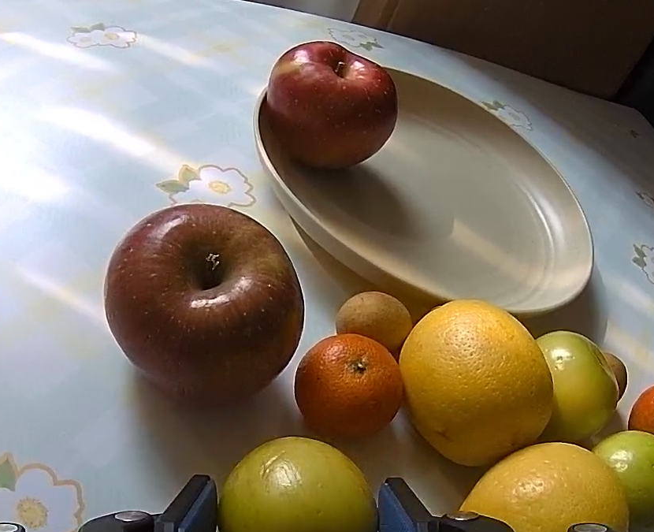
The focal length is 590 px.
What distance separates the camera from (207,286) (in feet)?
0.573

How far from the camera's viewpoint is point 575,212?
1.108 ft

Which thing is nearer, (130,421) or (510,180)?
(130,421)

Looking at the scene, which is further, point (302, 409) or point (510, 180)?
point (510, 180)

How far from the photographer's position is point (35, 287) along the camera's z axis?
21.2 centimetres

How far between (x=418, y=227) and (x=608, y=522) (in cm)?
18.3

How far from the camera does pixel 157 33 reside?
0.375 metres

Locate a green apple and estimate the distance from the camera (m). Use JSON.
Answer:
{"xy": [575, 385], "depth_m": 0.219}

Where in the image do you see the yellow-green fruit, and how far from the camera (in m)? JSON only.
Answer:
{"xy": [297, 514], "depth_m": 0.126}

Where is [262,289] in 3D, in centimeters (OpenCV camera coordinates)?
(-1.9, 0.7, 17.5)

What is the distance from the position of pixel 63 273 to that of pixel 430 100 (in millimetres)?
262

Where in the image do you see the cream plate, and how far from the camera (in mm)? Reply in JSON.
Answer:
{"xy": [501, 228], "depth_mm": 333}

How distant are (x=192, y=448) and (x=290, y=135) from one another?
0.519 feet

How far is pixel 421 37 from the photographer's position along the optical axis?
55.4 centimetres

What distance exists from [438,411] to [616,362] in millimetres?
122

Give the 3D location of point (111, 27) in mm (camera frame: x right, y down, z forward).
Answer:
(-144, -170, 366)

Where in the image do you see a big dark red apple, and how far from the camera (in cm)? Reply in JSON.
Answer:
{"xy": [205, 310], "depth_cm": 16.6}

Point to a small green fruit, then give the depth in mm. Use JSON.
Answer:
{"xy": [640, 479], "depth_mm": 192}

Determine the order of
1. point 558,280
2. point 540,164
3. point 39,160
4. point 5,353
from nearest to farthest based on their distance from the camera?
point 5,353, point 39,160, point 558,280, point 540,164

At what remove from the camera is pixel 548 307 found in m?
0.261

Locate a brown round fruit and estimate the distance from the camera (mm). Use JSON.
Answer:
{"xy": [372, 322], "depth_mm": 228}

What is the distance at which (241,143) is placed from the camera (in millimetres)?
313

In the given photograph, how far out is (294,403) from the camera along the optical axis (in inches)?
8.50
